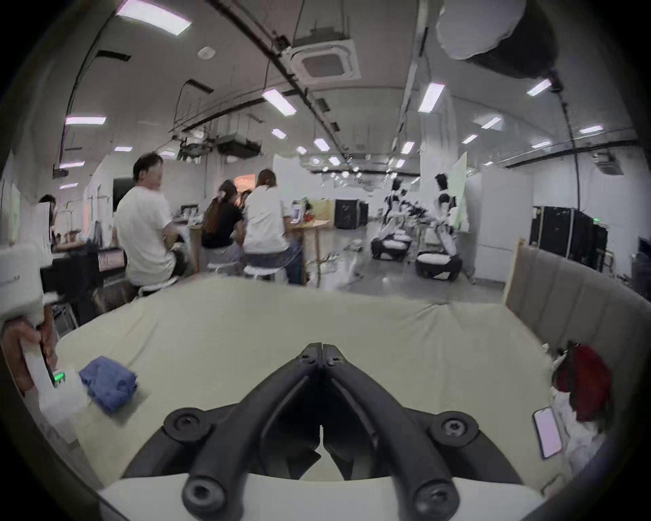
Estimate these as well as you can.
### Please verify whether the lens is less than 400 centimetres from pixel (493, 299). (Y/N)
Y

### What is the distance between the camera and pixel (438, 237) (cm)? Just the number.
255.6

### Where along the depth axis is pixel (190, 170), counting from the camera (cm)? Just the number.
536.6

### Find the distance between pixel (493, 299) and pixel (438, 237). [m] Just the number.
1.211

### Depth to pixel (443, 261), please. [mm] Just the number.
2394

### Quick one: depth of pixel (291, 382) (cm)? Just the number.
7.0

